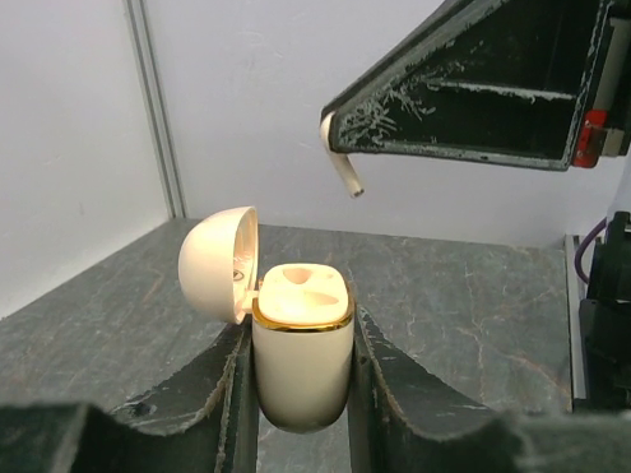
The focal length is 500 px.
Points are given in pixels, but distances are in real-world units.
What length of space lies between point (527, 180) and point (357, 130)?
65.8cm

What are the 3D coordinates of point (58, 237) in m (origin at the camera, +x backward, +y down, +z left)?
(-0.790, 0.002, 0.410)

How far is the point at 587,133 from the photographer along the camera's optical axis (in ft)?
0.558

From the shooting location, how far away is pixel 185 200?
3.359ft

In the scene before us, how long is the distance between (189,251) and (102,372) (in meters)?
0.506

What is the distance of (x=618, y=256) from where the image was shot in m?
0.419

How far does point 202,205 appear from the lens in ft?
3.319

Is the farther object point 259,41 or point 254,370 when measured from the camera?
point 259,41

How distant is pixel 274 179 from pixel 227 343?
81.9 centimetres

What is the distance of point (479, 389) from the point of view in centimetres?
47.4

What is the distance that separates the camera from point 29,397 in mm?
518

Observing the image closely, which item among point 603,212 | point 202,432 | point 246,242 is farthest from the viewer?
point 603,212

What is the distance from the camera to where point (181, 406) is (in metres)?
0.076

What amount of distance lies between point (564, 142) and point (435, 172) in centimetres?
64.2

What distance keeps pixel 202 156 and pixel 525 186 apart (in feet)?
1.906

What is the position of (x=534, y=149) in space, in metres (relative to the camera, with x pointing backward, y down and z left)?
(-0.174, -0.030, -0.076)

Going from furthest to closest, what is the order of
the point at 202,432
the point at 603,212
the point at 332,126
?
the point at 603,212 → the point at 332,126 → the point at 202,432

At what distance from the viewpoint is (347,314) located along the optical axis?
10.8cm

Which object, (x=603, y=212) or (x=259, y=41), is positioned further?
(x=259, y=41)

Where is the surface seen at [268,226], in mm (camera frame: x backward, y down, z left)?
(-920, -18, 86)

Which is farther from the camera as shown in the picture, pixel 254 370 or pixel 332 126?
pixel 332 126

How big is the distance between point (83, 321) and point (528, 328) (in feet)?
1.819

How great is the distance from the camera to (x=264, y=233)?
88.3 centimetres
